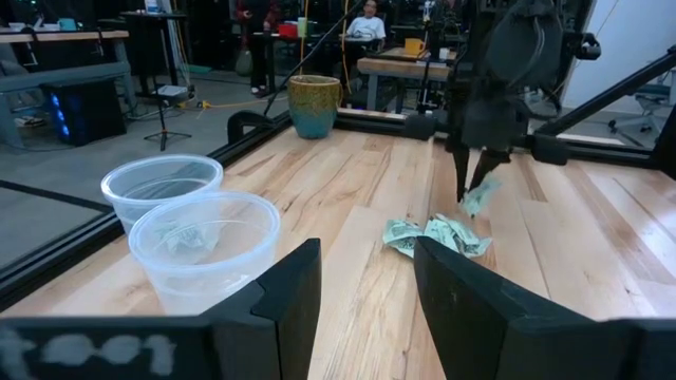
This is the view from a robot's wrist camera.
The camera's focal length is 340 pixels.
[request] quick check: the cups at (158, 185) left or right of the tool tip
Reply in plain English.
[reply] From the hand's current position, the cups at (158, 185) is to the left.
[request] Measured only along the gripper's pointing direction, how far away from the fingertips is the cups at (158, 185) (centimeters)? Reply in plain English.
[reply] Looking down the gripper's axis, the fingertips are behind the cups at (158, 185) by 24.4 centimetres.
